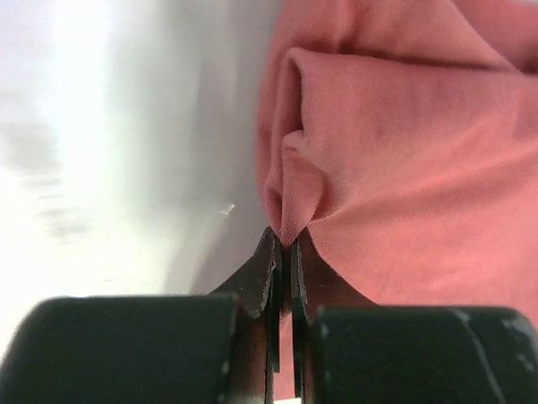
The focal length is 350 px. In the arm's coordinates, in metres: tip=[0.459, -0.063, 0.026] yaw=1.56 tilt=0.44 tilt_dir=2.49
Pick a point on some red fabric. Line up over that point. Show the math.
Red fabric: pixel (414, 141)
Going straight down, the gripper lands at: (279, 217)
Error right in the image: about 0.051 m
Error up in the image: about 0.038 m
Image right, in the arm's axes = (cos(yaw), sin(yaw)) = (cos(1.56), sin(1.56)) = (0.011, 1.000)
Image up, in the arm's axes = (-sin(yaw), cos(yaw)) = (-1.000, 0.011)
Move = error right * image right + error up * image up = 0.051 * (0.011, 1.000) + 0.038 * (-1.000, 0.011) = (-0.037, 0.051) m
Goal = tip + move = (0.459, -0.063) + (-0.037, 0.051) = (0.422, -0.012) m
Distance to move = sqrt((-0.037)^2 + 0.051^2) = 0.063 m
Lined up to begin with (within 0.02 m)? 0.063 >= 0.02, so no
